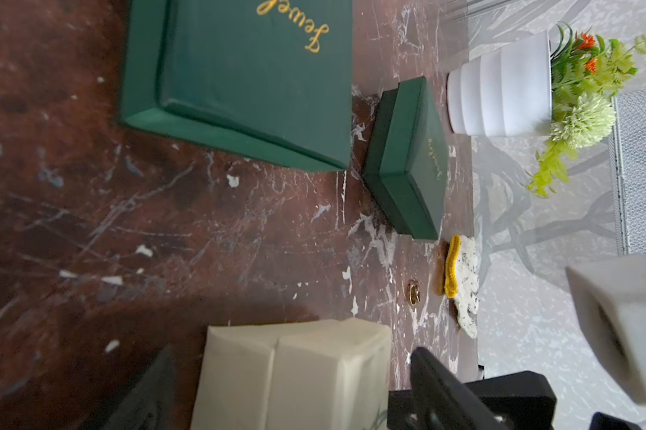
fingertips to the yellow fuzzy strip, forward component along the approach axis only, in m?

0.237 m

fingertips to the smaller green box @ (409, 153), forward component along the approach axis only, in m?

0.122 m

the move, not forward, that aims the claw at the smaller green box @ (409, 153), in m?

0.076 m right; 0.021 m up

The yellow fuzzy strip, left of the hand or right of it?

right

